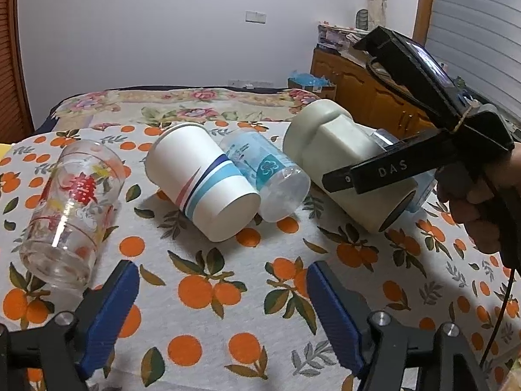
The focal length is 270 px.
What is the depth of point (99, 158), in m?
0.190
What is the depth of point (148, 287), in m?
0.173
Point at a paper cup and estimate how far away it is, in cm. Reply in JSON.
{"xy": [183, 163], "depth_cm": 20.0}
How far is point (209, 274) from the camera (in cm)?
18.7
